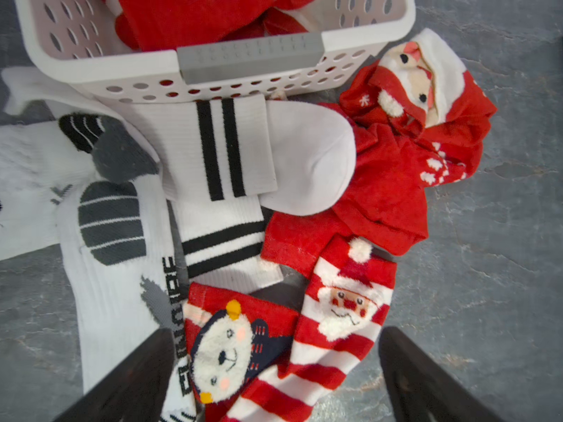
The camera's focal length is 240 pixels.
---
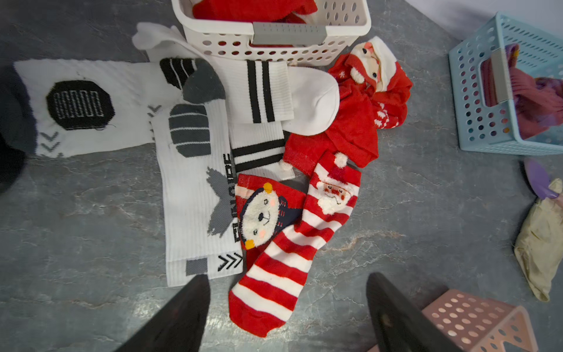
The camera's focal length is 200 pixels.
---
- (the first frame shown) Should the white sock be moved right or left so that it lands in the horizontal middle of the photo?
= right
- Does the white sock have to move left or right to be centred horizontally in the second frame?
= right
